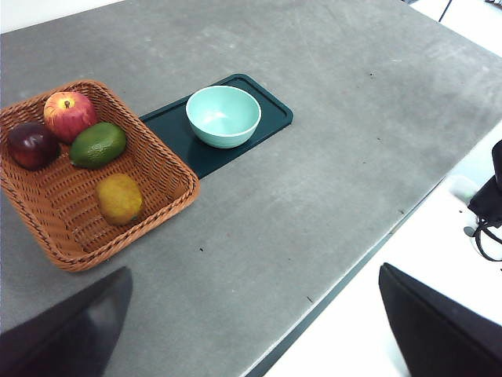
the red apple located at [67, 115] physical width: 70 mm
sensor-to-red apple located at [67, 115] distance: 503 mm
